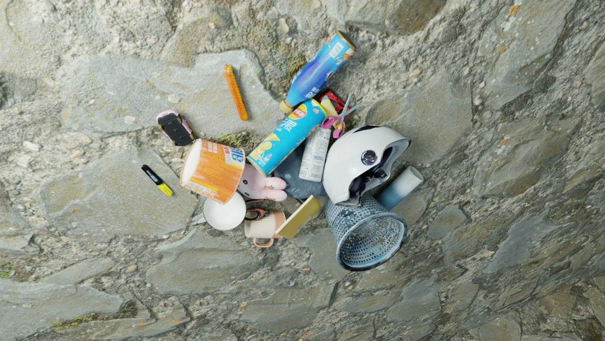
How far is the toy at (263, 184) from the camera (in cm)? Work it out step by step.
Edge pixels: (241, 177), (286, 197)
Actual size ≈ 13.2 cm
Apparent size = sqrt((286 - 241)^2 + (197 - 177)^2) = 49 px
Focal length ≈ 430 px
Depth = focal length * actual size / apparent size = 430 * 13.2 / 49 = 115.8 cm
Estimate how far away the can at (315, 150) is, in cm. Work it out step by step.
Edge pixels: (320, 126), (308, 180)
Actual size ≈ 14.3 cm
Apparent size = sqrt((320 - 308)^2 + (180 - 126)^2) = 55 px
Depth = focal length * actual size / apparent size = 430 * 14.3 / 55 = 111.8 cm
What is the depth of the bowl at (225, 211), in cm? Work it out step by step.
Edge pixels: (203, 211), (246, 211)
Actual size ≈ 11.8 cm
Apparent size = 246 - 203 = 43 px
Depth = focal length * actual size / apparent size = 430 * 11.8 / 43 = 118.0 cm
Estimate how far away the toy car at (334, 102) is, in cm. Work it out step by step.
Edge pixels: (322, 94), (343, 108)
Actual size ≈ 6.4 cm
Apparent size = sqrt((343 - 322)^2 + (108 - 94)^2) = 25 px
Depth = focal length * actual size / apparent size = 430 * 6.4 / 25 = 110.1 cm
